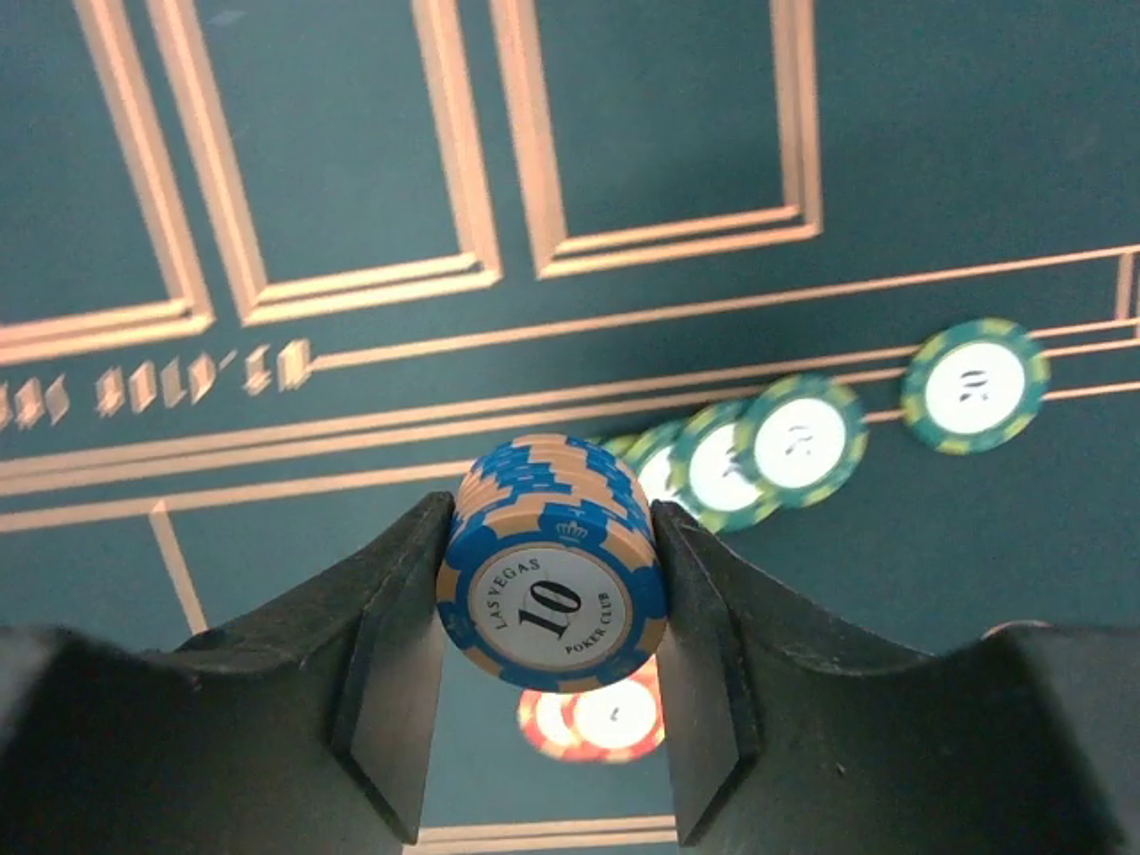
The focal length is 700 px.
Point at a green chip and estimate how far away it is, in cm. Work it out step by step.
Location: (975, 383)
Opposite edges: (921, 439), (1027, 333)
Apparent size = sqrt((1027 - 921)^2 + (439 - 333)^2) = 150 px
Physical size: about 4.1 cm
Distance from the camera = focal length * physical size / apparent size = 700 * 4.1 / 150 = 19.1 cm
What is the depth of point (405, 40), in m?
0.187
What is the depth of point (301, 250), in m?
0.205
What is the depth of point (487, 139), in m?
0.193
